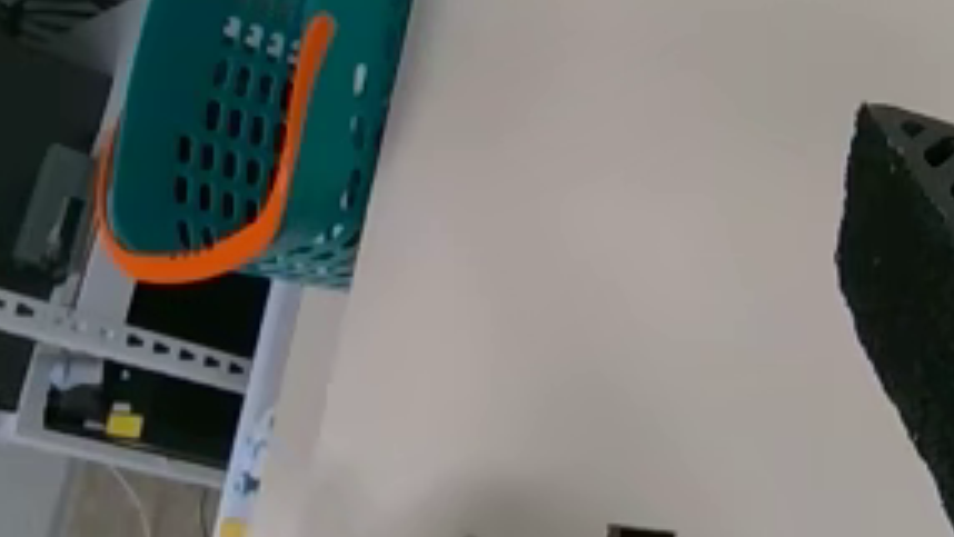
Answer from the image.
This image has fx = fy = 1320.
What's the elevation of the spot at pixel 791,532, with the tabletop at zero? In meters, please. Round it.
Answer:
about 0.00 m
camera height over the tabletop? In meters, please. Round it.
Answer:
about 0.39 m
